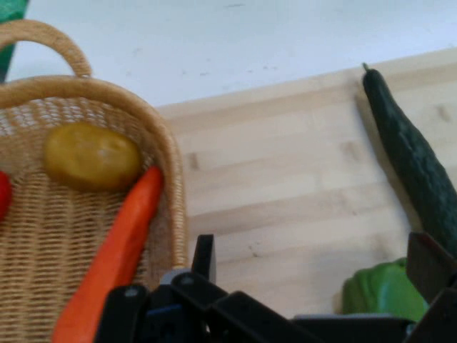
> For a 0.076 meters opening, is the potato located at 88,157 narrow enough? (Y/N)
Y
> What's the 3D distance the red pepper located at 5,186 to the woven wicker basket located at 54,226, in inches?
2.2
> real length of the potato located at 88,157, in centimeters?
8.5
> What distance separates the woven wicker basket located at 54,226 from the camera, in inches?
15.8
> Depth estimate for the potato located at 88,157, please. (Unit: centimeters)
36.9
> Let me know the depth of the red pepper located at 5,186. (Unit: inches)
14.9
